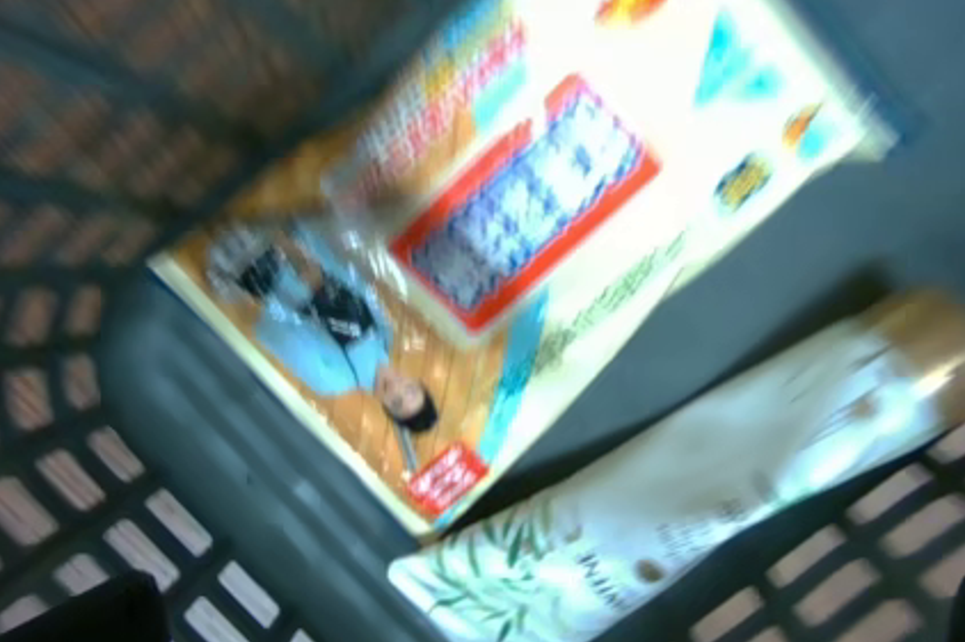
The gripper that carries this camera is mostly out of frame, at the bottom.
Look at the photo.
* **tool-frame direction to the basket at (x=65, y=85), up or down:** up
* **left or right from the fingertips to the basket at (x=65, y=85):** left
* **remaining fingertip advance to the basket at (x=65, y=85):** 0.096 m
